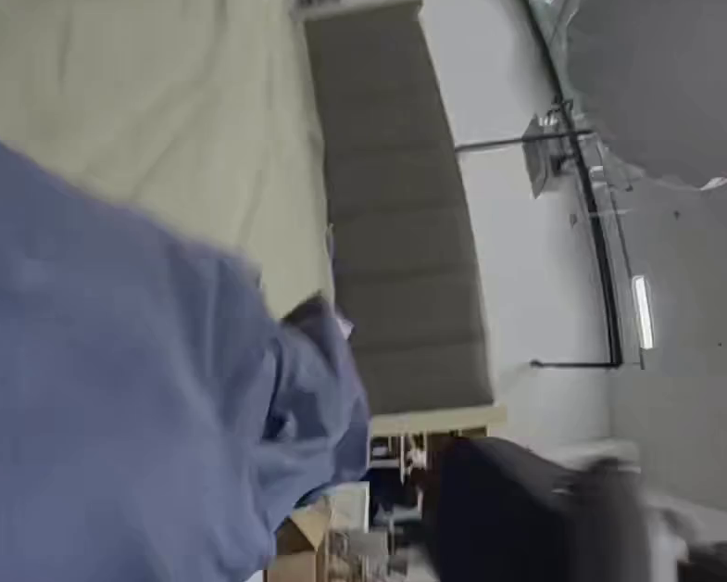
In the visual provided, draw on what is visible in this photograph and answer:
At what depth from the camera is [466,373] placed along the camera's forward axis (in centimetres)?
122.7

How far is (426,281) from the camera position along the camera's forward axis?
1251 millimetres

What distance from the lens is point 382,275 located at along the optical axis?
1247 millimetres

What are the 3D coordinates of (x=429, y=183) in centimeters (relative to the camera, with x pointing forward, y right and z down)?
(128.5, 16.7, -25.5)

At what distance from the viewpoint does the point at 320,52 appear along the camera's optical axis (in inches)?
52.60

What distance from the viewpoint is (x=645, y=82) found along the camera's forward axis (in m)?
1.572

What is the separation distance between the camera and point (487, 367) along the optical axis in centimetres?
123.4

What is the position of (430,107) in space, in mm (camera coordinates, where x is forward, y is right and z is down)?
(1319, 189, -462)

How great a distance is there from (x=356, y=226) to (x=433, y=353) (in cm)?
35.0

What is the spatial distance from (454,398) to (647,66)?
1268mm

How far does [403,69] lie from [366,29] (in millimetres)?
167

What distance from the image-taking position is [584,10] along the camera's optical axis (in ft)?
5.214

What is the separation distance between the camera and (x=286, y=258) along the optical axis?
0.730 meters

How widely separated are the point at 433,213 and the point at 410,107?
28.6cm

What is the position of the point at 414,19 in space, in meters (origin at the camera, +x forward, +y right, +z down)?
(1.366, 0.180, -0.747)

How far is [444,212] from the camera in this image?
4.190 feet

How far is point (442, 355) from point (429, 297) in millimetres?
136
